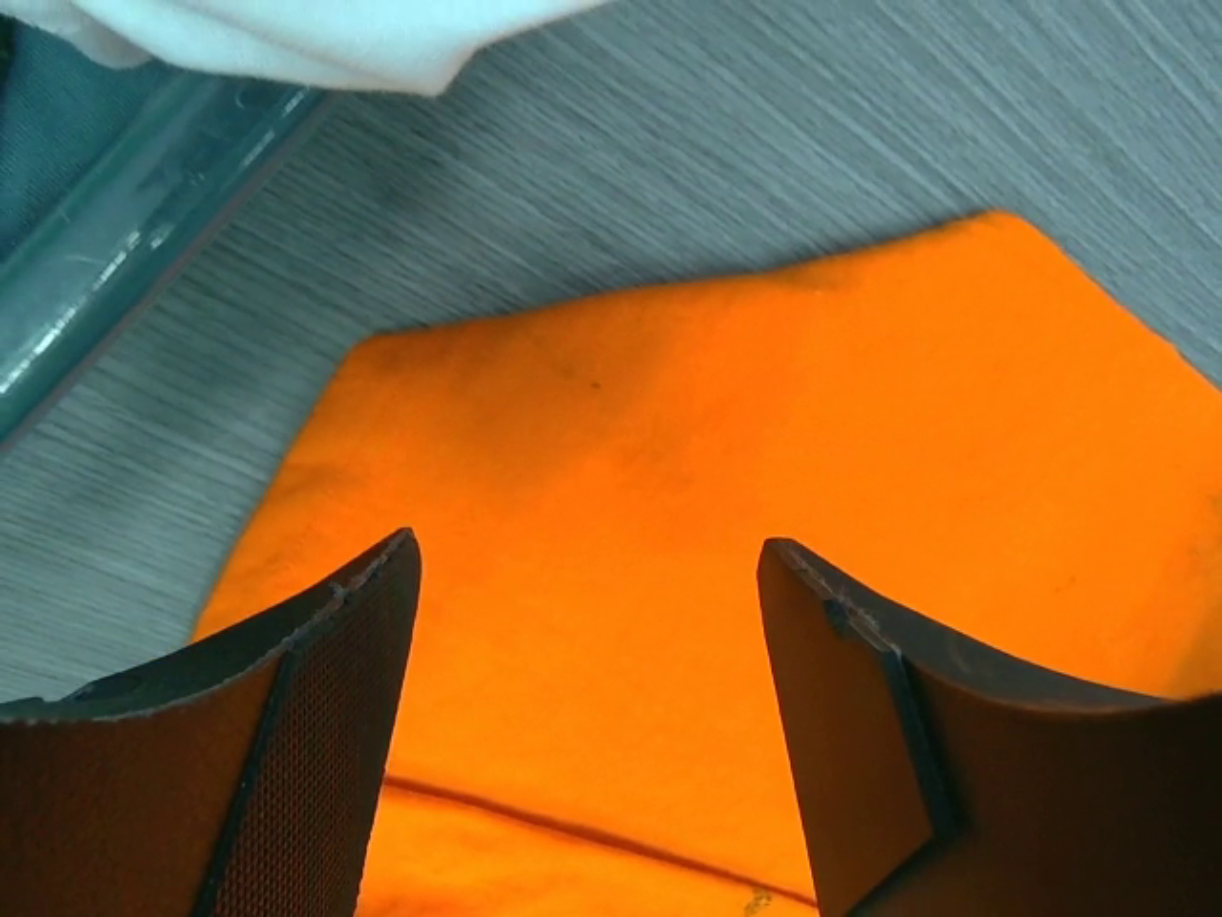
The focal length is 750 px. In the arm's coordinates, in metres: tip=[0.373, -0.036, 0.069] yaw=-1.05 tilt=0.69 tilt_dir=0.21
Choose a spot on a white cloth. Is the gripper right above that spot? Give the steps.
White cloth: pixel (401, 46)
Where the gripper would land: (548, 488)
Offset right in the picture ≈ -0.033 m
Offset up in the picture ≈ 0.078 m
Picture right, in the arm's axes = (cos(yaw), sin(yaw)) = (cos(-1.05), sin(-1.05)) = (0.498, -0.867)
Picture up, in the arm's axes = (-sin(yaw), cos(yaw)) = (0.867, 0.498)
Move = offset right × picture right + offset up × picture up = -0.033 × (0.498, -0.867) + 0.078 × (0.867, 0.498) = (0.051, 0.067) m
Goal = tip + move = (0.373, -0.036) + (0.051, 0.067) = (0.424, 0.031) m
Length of the move = √(0.051² + 0.067²) = 0.084 m
Lined up (within 0.02 m)? 0.084 ≥ 0.02, so no
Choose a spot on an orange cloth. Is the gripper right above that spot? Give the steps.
Orange cloth: pixel (936, 409)
Where the gripper would land: (548, 488)
Offset right in the picture ≈ 0.115 m
Offset up in the picture ≈ 0.018 m
Picture right, in the arm's axes = (cos(yaw), sin(yaw)) = (cos(-1.05), sin(-1.05)) = (0.498, -0.867)
Picture up, in the arm's axes = (-sin(yaw), cos(yaw)) = (0.867, 0.498)
Move = offset right × picture right + offset up × picture up = 0.115 × (0.498, -0.867) + 0.018 × (0.867, 0.498) = (0.073, -0.091) m
Goal = tip + move = (0.373, -0.036) + (0.073, -0.091) = (0.446, -0.127) m
Length of the move = √(0.073² + (-0.091)²) = 0.117 m
Lined up (within 0.02 m)? 0.117 ≥ 0.02, so no
